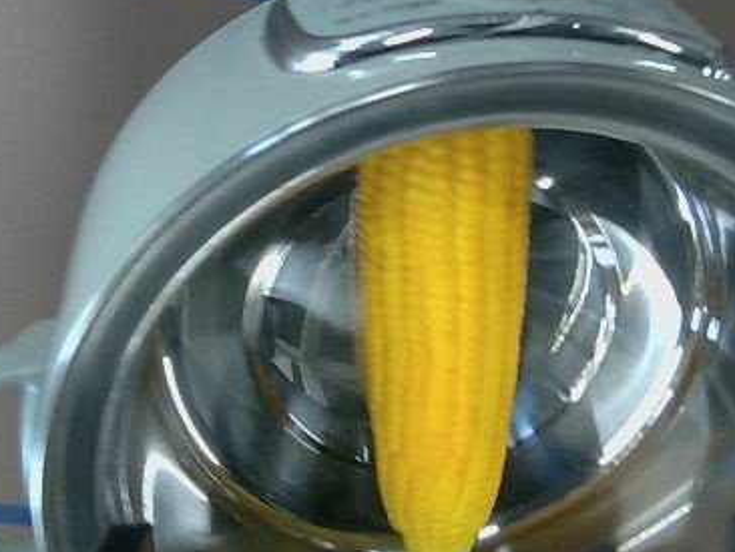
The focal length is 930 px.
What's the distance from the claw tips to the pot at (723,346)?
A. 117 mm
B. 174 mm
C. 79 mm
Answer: B
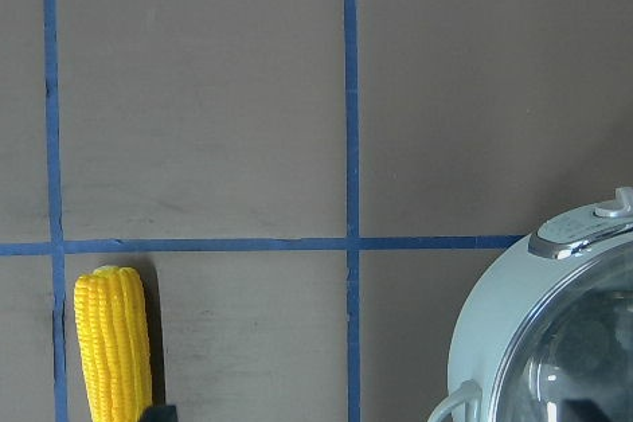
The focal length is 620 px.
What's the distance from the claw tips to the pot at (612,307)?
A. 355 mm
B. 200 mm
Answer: A
